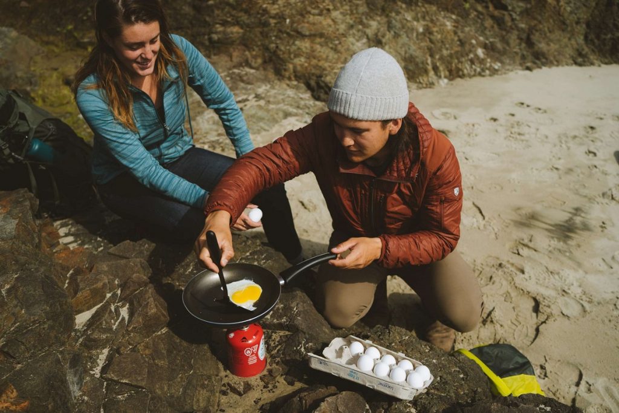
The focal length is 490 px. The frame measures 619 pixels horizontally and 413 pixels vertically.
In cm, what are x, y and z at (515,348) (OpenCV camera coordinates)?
(128, 89, 303)

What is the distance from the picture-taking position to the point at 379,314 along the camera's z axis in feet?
10.8

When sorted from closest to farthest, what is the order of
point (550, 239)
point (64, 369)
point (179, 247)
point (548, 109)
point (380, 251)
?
point (64, 369) → point (380, 251) → point (179, 247) → point (550, 239) → point (548, 109)

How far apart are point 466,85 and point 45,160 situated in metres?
5.42

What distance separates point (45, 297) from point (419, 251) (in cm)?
190

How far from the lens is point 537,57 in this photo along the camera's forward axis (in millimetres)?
7457

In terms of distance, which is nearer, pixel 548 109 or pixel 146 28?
pixel 146 28

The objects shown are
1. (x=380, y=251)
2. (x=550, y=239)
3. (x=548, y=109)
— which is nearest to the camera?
(x=380, y=251)

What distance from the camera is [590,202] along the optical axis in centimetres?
439

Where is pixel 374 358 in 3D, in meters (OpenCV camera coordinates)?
(0.33, 0.78, 2.48)

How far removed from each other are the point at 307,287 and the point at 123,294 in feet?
4.00

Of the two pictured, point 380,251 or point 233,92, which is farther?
point 233,92

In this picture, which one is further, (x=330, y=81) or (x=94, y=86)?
(x=330, y=81)

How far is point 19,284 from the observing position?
2.37m

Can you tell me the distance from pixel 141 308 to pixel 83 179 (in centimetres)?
159

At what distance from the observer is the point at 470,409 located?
2.20 meters

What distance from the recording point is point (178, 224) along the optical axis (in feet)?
10.1

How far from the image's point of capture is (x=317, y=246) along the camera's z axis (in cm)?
401

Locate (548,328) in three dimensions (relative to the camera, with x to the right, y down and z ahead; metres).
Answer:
(1.61, 0.82, 3.27)

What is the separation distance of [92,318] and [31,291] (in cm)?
34

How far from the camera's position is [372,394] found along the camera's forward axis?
7.97ft

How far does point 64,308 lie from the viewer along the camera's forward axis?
7.98 feet

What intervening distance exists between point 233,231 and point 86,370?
140cm
